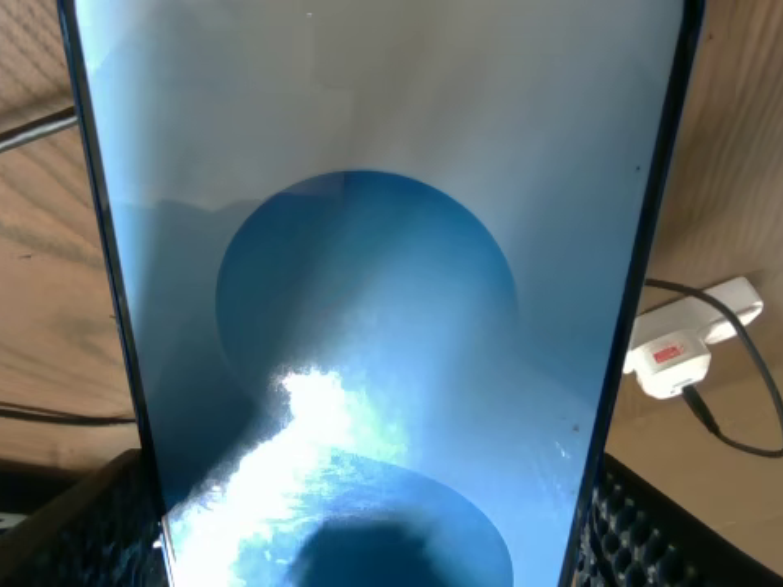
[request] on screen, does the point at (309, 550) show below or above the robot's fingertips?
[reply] Below.
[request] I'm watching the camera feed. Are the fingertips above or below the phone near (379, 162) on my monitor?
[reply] Below.
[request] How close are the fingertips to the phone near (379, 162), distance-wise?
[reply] Approximately 2.2 in.
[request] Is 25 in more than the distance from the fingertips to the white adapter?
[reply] Yes.
